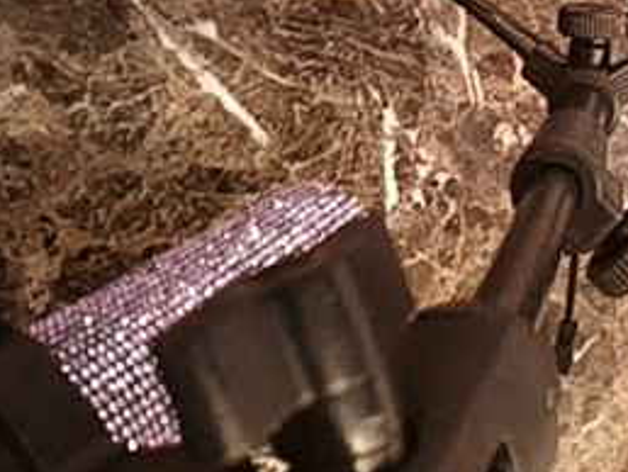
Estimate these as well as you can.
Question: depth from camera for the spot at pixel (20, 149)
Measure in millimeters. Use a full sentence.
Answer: The spot at pixel (20, 149) sits 217 millimeters from the camera.

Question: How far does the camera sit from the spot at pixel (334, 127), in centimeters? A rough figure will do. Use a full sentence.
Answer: The spot at pixel (334, 127) appears at a camera distance of 29 centimeters.

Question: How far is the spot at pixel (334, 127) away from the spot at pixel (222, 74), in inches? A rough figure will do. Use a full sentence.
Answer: The segment joining the spot at pixel (334, 127) and the spot at pixel (222, 74) has a length of 2 inches.

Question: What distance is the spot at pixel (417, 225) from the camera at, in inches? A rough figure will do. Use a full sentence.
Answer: Seen from the camera, the spot at pixel (417, 225) lies at a depth of 12 inches.

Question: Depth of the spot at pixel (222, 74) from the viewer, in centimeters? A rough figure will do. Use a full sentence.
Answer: From the lens, the spot at pixel (222, 74) is about 26 centimeters away.

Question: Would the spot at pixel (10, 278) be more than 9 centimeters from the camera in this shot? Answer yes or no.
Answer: Yes

